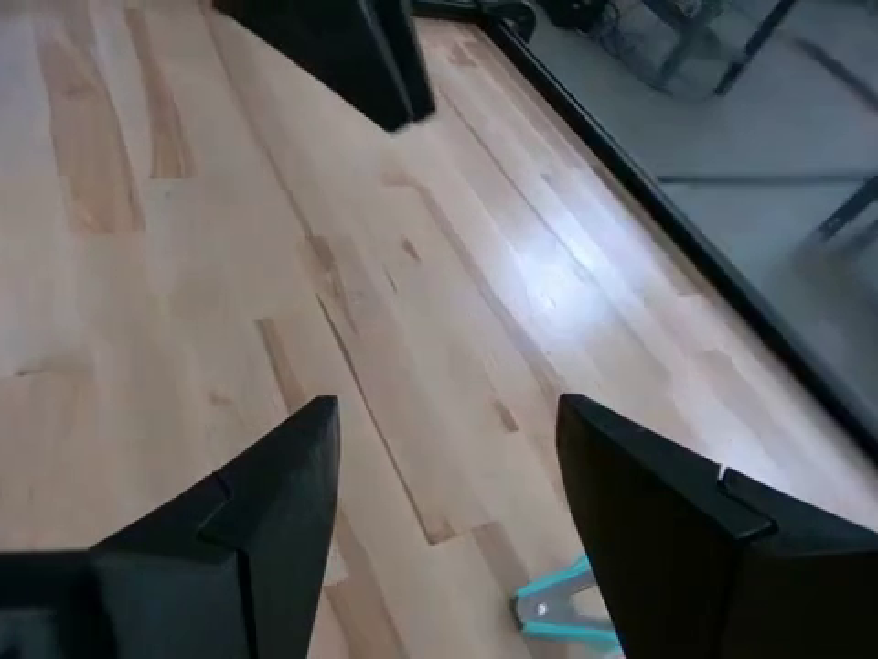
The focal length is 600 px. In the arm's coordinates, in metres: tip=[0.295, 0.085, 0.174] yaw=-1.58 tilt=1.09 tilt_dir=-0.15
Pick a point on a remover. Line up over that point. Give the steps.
Remover: at (560, 601)
Going straight down, the gripper lands: below the picture
Error right in the picture ≈ 0.114 m
Error up in the picture ≈ 0.030 m
Picture right, in the arm's axes = (cos(yaw), sin(yaw)) = (cos(-1.58), sin(-1.58)) = (-0.009, -1.000)
Picture up, in the arm's axes = (-sin(yaw), cos(yaw)) = (1.000, -0.009)
Move = error right × picture right + error up × picture up = 0.114 × (-0.009, -1.000) + 0.030 × (1.000, -0.009) = (0.029, -0.114) m
Goal = tip + move = (0.295, 0.085) + (0.029, -0.114) = (0.324, -0.029) m
Distance to move = √(0.029² + (-0.114)²) = 0.118 m
Lined up before the move (within 0.02 m)? 0.118 ≥ 0.02, so no
